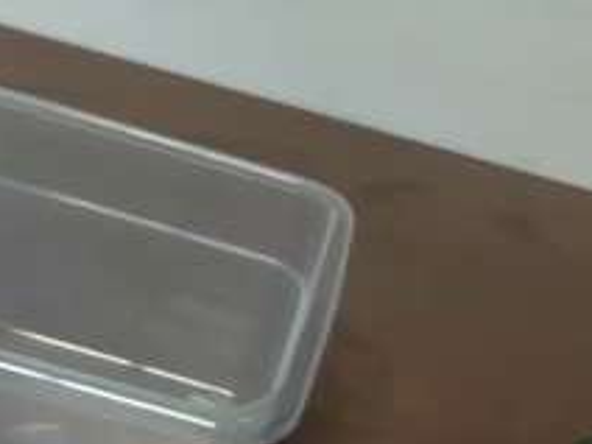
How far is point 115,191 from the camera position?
0.32m

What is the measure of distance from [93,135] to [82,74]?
0.29 meters

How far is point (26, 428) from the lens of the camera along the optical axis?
0.731ft

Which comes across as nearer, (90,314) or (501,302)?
(90,314)

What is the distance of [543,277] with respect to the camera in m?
0.50

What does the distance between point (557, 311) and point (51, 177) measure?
0.28 metres

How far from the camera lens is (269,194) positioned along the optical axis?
0.31m

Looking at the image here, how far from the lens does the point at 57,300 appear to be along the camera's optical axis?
0.35m

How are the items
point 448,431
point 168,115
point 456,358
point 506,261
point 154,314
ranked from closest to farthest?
point 154,314 → point 448,431 → point 456,358 → point 506,261 → point 168,115

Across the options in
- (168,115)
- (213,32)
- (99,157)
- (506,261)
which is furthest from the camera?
(213,32)

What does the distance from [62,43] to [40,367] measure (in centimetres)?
44.5

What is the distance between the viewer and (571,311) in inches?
18.70

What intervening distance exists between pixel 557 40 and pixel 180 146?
0.34 metres

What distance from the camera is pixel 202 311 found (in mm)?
340

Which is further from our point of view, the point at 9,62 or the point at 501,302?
the point at 9,62

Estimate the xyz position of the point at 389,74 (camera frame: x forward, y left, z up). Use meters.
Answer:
(0.597, -0.063, 0.097)

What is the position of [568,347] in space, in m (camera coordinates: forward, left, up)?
(0.443, -0.137, -0.063)

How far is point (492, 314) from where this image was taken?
1.494 ft

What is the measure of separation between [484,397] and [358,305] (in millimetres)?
76

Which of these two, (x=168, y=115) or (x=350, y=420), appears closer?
(x=350, y=420)

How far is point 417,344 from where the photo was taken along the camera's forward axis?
418 millimetres

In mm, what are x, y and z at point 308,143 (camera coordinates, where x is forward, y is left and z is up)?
(575, -10, 49)

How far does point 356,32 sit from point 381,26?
0.02m
